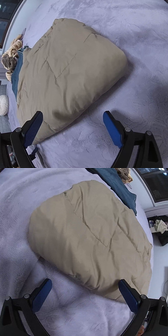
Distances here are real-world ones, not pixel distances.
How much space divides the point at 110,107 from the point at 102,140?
0.195ft

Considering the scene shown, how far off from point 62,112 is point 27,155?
90 mm

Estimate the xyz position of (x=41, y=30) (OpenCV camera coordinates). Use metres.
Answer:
(-0.230, -0.316, 0.378)

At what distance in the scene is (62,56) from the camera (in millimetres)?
132

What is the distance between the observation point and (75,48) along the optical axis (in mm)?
117

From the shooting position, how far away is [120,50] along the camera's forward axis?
0.273 ft

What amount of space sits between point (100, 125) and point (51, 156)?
0.26 m

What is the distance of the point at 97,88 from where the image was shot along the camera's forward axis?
4.04 inches

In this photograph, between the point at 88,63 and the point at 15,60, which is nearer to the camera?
the point at 88,63

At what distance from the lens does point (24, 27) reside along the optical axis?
1.09 m

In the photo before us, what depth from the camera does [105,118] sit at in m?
0.10

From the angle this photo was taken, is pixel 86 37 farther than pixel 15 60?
No

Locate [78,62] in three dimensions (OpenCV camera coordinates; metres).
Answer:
(-0.007, -0.028, 0.112)

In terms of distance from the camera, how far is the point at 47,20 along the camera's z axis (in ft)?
1.15

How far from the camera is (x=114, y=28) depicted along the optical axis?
12.6 centimetres

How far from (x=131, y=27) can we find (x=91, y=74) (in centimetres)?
11.2

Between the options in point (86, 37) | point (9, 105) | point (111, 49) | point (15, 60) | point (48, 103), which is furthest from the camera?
point (9, 105)

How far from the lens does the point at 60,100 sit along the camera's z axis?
123 millimetres

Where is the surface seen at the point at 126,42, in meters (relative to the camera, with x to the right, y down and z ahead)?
(0.070, -0.066, 0.115)

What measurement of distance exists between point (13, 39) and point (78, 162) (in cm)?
207.2

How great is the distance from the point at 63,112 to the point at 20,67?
620 mm

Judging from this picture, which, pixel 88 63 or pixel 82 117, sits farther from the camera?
pixel 82 117

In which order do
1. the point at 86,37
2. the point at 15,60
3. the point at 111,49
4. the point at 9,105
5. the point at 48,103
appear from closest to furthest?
the point at 111,49
the point at 86,37
the point at 48,103
the point at 15,60
the point at 9,105
